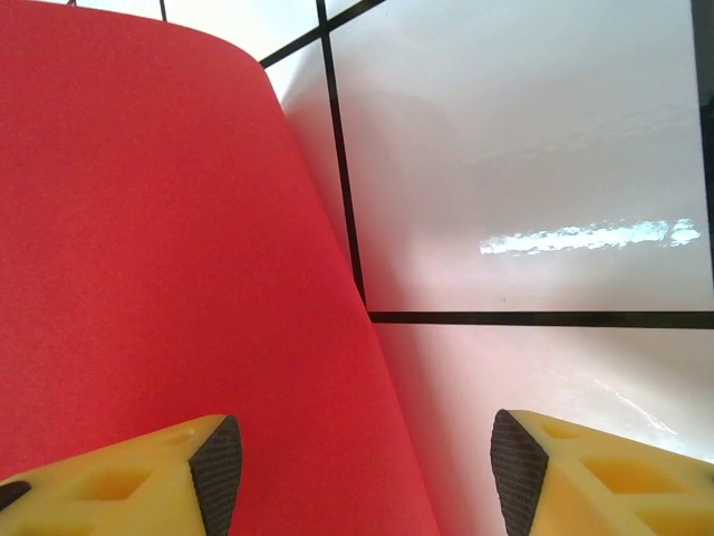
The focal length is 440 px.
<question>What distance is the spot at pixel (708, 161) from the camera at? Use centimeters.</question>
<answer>9.0 cm</answer>
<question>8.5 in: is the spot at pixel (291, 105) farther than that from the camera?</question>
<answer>nope</answer>
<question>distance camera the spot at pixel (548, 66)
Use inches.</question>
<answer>4.2 in</answer>
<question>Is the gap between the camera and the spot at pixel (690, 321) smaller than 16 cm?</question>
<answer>yep</answer>
